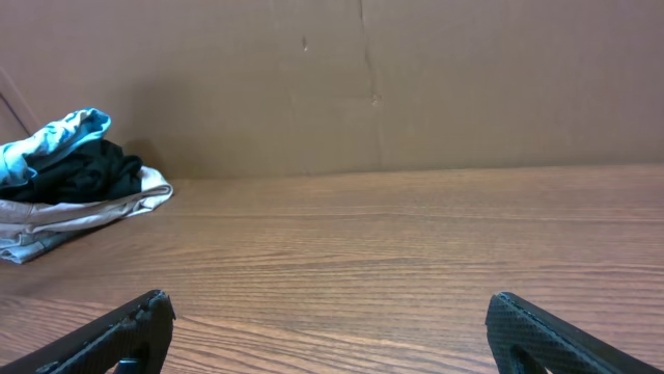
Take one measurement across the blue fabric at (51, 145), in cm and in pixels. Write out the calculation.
True size ≈ 5.9 cm
Edge pixels: (43, 127), (58, 159)
Apparent size = √((58 - 43)² + (159 - 127)²) = 35 px
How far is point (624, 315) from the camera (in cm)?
28.6
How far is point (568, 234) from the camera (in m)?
0.393
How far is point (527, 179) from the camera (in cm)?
52.6
